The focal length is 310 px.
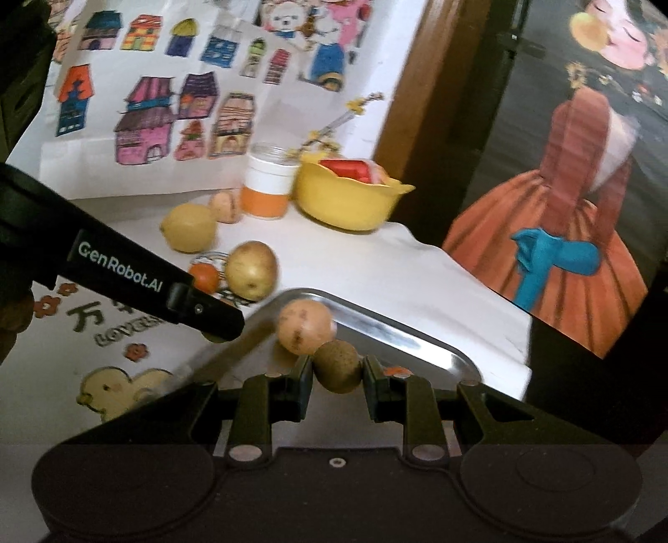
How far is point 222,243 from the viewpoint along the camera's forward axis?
0.36 m

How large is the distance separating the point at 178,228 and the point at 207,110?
0.575ft

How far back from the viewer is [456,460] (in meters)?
0.05

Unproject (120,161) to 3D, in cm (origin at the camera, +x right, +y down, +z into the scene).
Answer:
(-25.4, -14.9, 27.7)

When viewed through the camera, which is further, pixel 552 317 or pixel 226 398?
pixel 552 317

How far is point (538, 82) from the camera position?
526mm

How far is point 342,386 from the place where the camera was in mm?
137

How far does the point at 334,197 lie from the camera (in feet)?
1.52

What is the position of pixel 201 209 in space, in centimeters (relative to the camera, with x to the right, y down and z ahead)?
(-14.6, -8.5, 30.6)

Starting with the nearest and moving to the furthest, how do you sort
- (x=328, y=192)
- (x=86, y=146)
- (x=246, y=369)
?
(x=246, y=369) → (x=86, y=146) → (x=328, y=192)

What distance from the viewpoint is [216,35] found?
27.0cm

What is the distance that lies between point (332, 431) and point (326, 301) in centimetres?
13.8

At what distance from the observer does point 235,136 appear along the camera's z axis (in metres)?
0.40

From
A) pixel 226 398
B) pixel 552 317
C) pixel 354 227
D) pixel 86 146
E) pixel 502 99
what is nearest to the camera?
pixel 226 398

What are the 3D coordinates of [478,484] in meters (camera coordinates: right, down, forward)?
(0.025, 0.035, 0.043)

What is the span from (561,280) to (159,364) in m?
0.84

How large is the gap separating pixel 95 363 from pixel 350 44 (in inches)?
24.40

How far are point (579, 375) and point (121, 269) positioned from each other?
1.01 meters

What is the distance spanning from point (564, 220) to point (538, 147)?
19.3cm

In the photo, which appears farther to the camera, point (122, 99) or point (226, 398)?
point (122, 99)

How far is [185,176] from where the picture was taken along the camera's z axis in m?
0.36

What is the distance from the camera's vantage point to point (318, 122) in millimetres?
531

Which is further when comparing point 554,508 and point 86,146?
point 86,146
